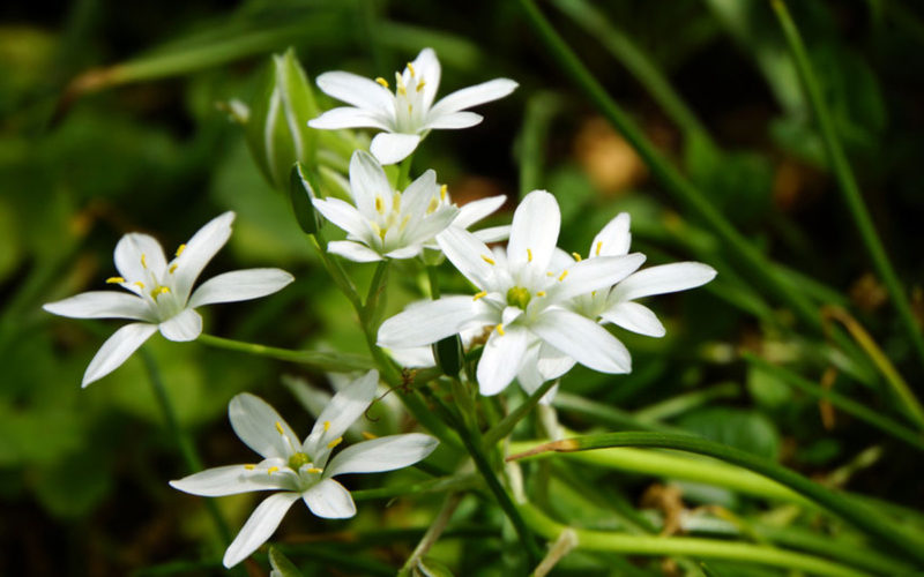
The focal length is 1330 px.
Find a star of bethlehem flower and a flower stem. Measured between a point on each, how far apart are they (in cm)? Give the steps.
Star of bethlehem flower: at (302, 463), depth: about 18.1 cm
Flower stem: at (291, 354), depth: about 18.4 cm
Difference across the image: about 1.5 cm
Depth difference = 18.4 - 18.1 = 0.3 cm
Straight-line distance = sqrt(difference across the image^2 + depth difference^2) = sqrt(1.5^2 + 0.3^2) = 1.5 cm
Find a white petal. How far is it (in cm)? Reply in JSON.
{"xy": [228, 481], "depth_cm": 17.6}
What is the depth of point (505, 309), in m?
0.175
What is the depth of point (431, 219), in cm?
18.2
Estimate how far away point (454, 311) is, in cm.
17.2
